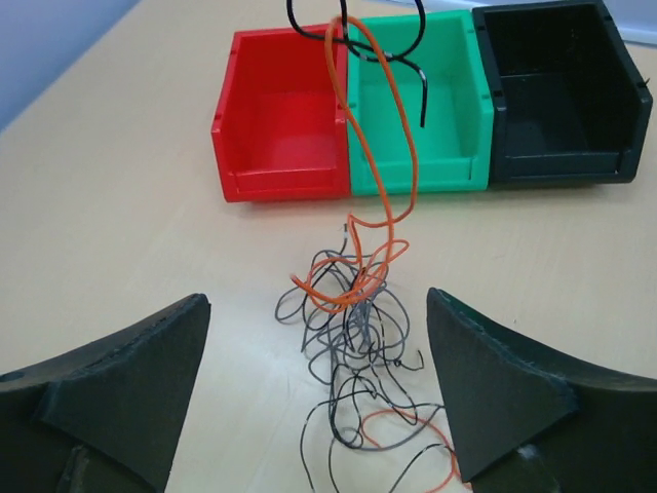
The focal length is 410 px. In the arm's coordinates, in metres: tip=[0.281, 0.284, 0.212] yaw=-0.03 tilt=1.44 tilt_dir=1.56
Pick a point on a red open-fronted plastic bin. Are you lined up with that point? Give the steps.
Red open-fronted plastic bin: at (279, 125)
Going straight down, the gripper lands at: (358, 406)
Offset right in the picture ≈ -0.074 m
Offset up in the picture ≈ 0.295 m
Picture right, in the arm's axes = (cos(yaw), sin(yaw)) = (cos(-0.03), sin(-0.03)) = (1.000, -0.030)
Picture up, in the arm's axes = (-sin(yaw), cos(yaw)) = (0.030, 1.000)
Move = offset right · picture right + offset up · picture up = -0.074 · (1.000, -0.030) + 0.295 · (0.030, 1.000) = (-0.065, 0.297) m
New position = tip + move = (0.281, 0.284) + (-0.065, 0.297) = (0.216, 0.581) m
Length of the move = √((-0.065)² + 0.297²) = 0.304 m
Lined up (within 0.02 m)? 0.304 ≥ 0.02, so no
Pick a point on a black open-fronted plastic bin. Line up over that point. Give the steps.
Black open-fronted plastic bin: at (571, 95)
Going straight down, the gripper lands at: (358, 406)
Offset right in the picture ≈ 0.237 m
Offset up in the picture ≈ 0.296 m
Picture right, in the arm's axes = (cos(yaw), sin(yaw)) = (cos(-0.03), sin(-0.03)) = (1.000, -0.030)
Picture up, in the arm's axes = (-sin(yaw), cos(yaw)) = (0.030, 1.000)
Move = offset right · picture right + offset up · picture up = 0.237 · (1.000, -0.030) + 0.296 · (0.030, 1.000) = (0.246, 0.289) m
New position = tip + move = (0.281, 0.284) + (0.246, 0.289) = (0.527, 0.573) m
Length of the move = √(0.246² + 0.289²) = 0.380 m
Lined up to begin with (within 0.02 m)? 0.380 ≥ 0.02, so no
